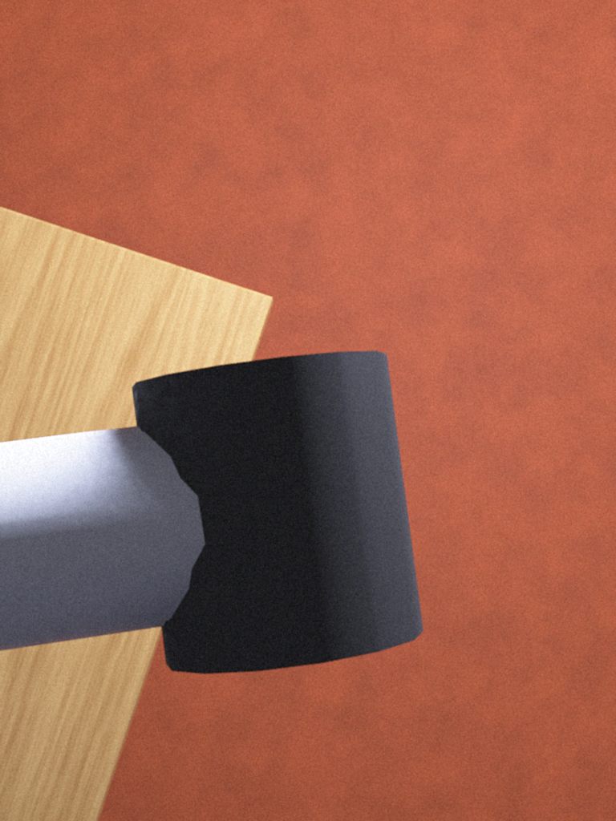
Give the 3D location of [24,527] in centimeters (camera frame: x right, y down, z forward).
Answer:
(-7.1, 2.9, 32.4)

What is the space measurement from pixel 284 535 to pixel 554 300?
159.4cm

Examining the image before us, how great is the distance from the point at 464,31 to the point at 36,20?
0.625 m

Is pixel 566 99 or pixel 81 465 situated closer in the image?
pixel 81 465

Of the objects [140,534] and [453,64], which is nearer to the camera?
[140,534]

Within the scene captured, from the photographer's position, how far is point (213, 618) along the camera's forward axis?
32.9 centimetres

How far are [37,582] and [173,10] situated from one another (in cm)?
168.7

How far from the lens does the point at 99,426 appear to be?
941 mm

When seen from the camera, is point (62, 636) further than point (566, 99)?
No

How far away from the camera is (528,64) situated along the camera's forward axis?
1.880 m

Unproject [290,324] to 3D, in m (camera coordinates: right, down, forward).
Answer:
(-0.025, -0.125, 1.865)

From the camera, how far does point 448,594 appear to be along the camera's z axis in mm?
1848

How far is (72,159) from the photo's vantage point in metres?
1.877

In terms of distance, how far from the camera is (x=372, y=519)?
33.5 cm

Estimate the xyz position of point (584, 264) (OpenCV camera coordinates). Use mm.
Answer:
(400, -211, 1867)

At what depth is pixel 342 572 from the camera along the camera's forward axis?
0.328 meters

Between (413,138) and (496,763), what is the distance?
0.907 meters

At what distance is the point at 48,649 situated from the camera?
36.78 inches

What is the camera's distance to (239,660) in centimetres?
32.6

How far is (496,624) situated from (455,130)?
0.716 metres

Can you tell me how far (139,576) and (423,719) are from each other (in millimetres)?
1576
